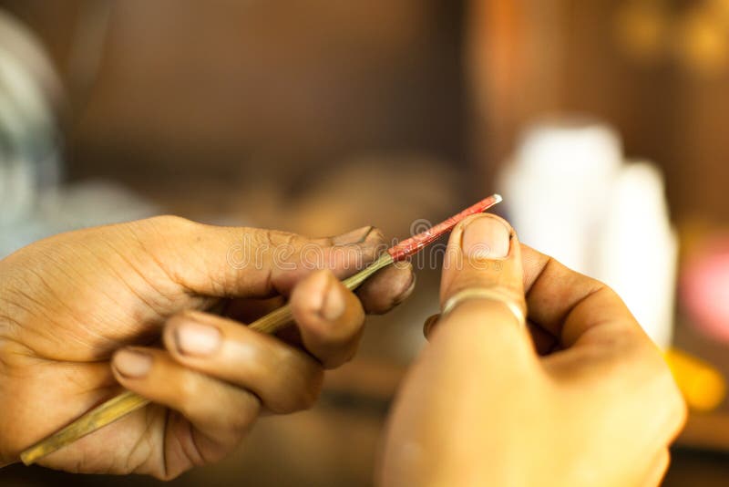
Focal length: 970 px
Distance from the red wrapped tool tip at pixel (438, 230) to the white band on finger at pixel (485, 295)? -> 4 cm
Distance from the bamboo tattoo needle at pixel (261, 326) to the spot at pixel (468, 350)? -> 7 cm
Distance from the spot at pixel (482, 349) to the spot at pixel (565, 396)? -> 2 cm
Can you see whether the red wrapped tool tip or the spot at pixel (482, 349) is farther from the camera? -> the red wrapped tool tip
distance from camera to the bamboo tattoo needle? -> 27 cm
